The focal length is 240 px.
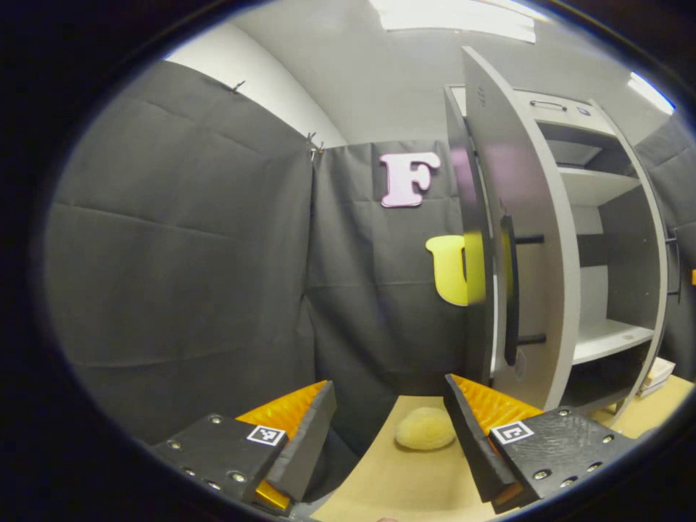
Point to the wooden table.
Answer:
(394, 486)

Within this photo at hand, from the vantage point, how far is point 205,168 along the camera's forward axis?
1.936ft

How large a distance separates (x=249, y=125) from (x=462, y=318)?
4.035 feet

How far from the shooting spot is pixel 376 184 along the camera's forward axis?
1.000 meters

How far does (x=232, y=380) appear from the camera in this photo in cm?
60.4

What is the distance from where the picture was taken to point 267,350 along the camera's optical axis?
76.9 centimetres

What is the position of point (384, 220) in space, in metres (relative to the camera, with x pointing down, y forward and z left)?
(-0.193, 0.955, -0.151)

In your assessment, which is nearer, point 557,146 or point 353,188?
point 557,146

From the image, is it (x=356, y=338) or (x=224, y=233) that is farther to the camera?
(x=356, y=338)

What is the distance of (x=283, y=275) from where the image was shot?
915 millimetres

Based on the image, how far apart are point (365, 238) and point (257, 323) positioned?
1.882ft

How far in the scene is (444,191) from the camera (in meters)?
0.908

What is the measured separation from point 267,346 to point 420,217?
0.842 metres

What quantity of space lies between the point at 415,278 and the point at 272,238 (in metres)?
0.590

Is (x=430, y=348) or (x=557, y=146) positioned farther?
(x=430, y=348)

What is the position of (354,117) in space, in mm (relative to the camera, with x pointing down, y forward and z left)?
(-1873, 2212, 1)

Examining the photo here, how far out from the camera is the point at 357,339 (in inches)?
35.08

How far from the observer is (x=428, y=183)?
0.935m
